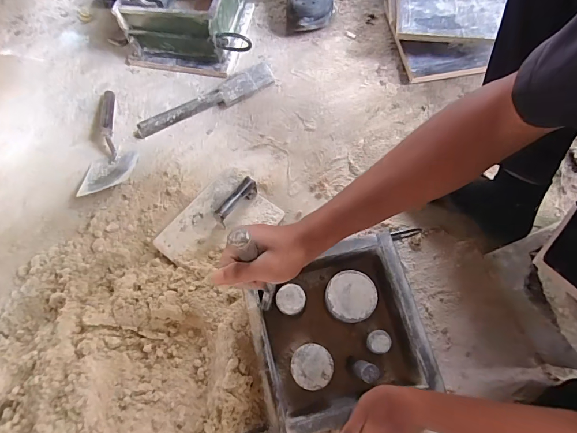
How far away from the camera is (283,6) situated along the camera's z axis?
87.7 cm

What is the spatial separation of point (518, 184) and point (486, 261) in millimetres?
162

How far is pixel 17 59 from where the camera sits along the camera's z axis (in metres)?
0.835

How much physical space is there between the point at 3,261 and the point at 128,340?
34.2 cm

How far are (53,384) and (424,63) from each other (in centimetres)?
92.1

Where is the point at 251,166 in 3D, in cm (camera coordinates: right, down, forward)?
(-7.9, -10.7, 72.3)

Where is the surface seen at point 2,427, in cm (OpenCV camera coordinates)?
(-44.9, 33.1, 53.1)

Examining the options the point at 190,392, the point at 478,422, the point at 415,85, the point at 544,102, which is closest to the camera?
the point at 544,102

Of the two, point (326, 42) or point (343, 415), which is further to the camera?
point (326, 42)

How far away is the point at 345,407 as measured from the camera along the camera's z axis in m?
0.453

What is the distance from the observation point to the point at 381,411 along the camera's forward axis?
1.354 feet

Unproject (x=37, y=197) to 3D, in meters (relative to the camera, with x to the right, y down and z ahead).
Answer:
(-0.531, -0.041, 0.717)

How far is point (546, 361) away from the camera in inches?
21.88

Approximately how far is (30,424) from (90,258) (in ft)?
0.880

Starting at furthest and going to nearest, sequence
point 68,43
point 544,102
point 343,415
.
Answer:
point 68,43, point 343,415, point 544,102

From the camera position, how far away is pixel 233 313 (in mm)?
569

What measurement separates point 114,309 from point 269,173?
0.383 metres

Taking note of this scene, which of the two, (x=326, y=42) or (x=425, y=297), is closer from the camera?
(x=425, y=297)

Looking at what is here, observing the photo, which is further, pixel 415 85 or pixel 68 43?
pixel 68 43

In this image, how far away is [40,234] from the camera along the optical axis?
27.76 inches

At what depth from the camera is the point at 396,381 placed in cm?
52.4

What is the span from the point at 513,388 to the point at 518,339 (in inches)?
3.14

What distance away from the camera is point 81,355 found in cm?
53.0
